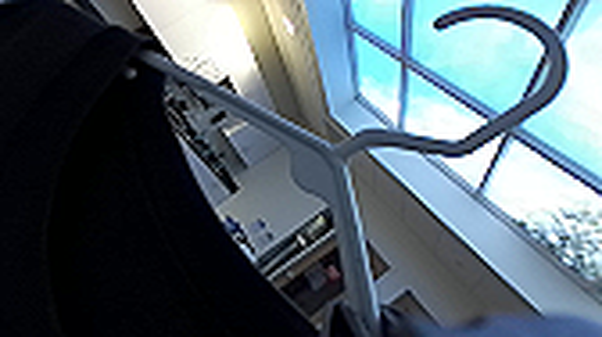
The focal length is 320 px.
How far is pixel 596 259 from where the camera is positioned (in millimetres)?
2762

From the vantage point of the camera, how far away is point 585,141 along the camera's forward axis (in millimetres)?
2300

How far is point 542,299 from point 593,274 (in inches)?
18.34

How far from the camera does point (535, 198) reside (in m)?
2.959

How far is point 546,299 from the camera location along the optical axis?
304.4 centimetres

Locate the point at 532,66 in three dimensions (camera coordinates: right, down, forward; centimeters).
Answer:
(174.9, -82.7, 237.4)

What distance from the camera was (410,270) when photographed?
4.185m

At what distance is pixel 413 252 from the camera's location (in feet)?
14.036

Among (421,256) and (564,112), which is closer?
(564,112)

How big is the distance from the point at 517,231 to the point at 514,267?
0.377 m

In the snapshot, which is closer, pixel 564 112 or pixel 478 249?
pixel 564 112

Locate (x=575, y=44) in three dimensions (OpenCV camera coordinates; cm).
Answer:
(179.1, -85.4, 205.3)

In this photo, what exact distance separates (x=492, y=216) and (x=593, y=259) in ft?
2.941

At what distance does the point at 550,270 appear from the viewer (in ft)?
10.361

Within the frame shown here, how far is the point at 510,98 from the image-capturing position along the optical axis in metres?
2.610

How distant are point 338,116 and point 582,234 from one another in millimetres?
2930
